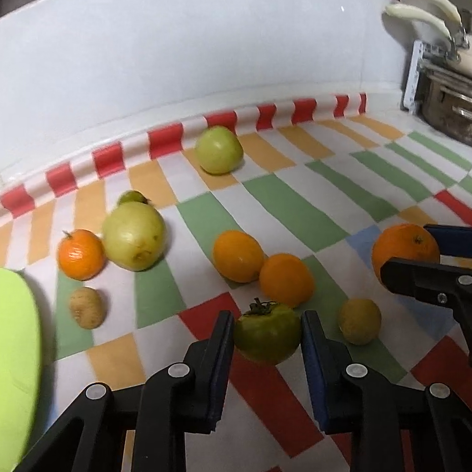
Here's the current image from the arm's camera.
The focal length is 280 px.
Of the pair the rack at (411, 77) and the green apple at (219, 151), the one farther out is the rack.
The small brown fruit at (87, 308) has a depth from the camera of six inches.
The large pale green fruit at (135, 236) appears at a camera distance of seven inches.
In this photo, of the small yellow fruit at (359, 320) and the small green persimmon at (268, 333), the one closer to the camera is the small green persimmon.
